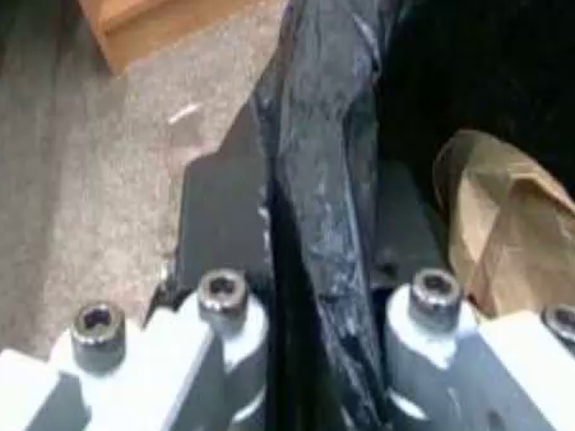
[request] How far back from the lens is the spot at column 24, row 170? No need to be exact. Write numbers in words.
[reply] Eighty-four centimetres
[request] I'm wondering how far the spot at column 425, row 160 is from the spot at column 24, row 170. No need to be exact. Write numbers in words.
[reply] Seventy-five centimetres
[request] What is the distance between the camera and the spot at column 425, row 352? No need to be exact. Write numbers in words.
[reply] Nine centimetres
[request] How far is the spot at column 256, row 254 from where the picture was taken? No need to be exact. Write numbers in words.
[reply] Ten centimetres
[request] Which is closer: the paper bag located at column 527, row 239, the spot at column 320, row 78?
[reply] The spot at column 320, row 78
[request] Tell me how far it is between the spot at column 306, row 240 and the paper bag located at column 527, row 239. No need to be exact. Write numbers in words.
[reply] Thirteen centimetres
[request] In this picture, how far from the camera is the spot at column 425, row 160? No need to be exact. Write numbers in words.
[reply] Twenty-one centimetres
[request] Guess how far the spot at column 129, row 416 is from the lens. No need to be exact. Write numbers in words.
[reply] Seven centimetres
